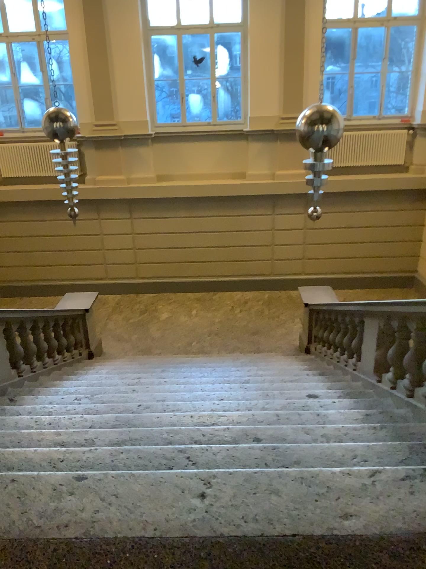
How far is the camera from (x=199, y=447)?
98.3 inches

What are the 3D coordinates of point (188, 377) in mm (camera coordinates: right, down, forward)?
(-234, 991, 4684)

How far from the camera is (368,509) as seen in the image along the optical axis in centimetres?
185

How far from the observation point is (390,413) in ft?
9.86

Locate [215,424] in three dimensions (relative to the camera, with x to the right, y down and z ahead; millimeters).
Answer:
(20, 914, 2941)

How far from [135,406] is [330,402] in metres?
1.43

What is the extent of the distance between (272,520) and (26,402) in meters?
2.51

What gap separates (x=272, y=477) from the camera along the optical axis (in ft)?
6.74

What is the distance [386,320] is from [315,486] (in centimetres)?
208

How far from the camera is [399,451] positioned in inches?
91.7

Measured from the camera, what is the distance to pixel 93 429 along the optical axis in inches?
113

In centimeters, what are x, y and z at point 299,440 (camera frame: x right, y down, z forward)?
(47, 87, 254)

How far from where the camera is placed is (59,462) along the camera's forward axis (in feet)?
7.50

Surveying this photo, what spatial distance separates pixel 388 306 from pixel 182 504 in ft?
7.38

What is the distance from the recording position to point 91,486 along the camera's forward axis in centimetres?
202

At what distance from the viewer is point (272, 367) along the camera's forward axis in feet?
16.4
